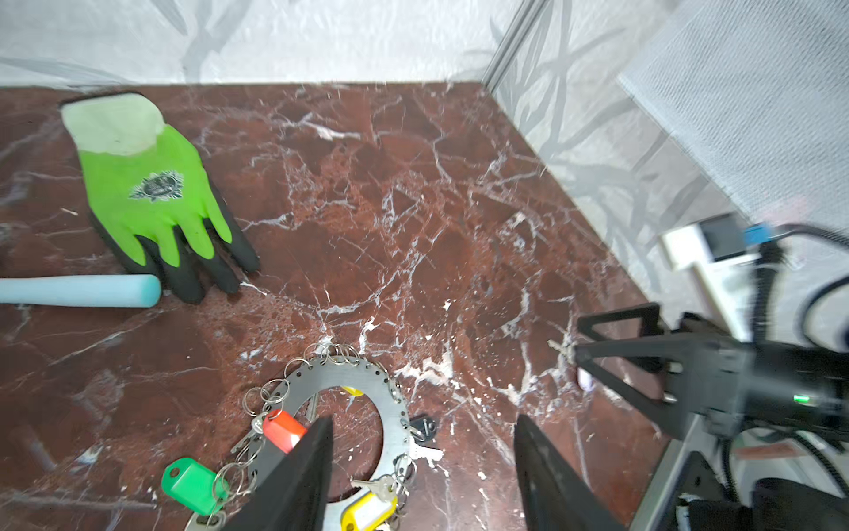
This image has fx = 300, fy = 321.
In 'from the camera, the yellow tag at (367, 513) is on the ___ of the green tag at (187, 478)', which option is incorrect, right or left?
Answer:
left
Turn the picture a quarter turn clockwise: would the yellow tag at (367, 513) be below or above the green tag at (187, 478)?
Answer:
below
